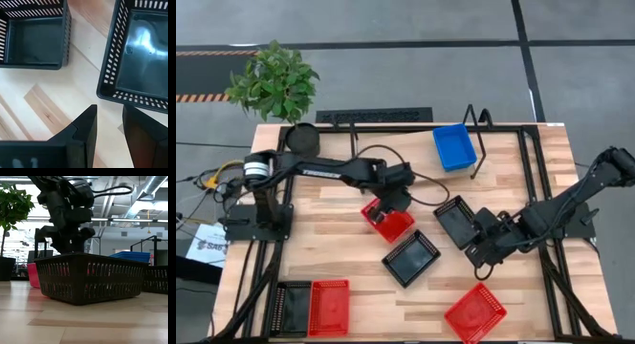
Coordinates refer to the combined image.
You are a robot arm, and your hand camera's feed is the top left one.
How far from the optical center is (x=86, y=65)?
0.252m

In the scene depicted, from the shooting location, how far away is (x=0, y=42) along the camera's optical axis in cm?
28.2

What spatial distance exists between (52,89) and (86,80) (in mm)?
64

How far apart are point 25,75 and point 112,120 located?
177 mm

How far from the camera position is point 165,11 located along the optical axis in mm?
213

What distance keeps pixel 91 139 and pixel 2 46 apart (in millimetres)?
278

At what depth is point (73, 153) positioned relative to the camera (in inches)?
1.66

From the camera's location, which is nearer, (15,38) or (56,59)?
(56,59)

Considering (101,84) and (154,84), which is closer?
(101,84)

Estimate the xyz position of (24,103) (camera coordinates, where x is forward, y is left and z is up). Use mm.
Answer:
(285, 108, -35)

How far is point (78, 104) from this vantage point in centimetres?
25.3

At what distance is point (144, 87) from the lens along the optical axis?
21.8 centimetres

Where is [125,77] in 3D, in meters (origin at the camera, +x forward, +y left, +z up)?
(0.228, -0.064, 0.010)

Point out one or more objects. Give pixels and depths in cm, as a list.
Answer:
- black basket [150,52]: 21.8 cm

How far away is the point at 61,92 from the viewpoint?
26.4 cm

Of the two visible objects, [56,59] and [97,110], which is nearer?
[97,110]

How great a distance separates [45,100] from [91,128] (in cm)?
21.4

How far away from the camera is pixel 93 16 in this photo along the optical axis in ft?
0.825
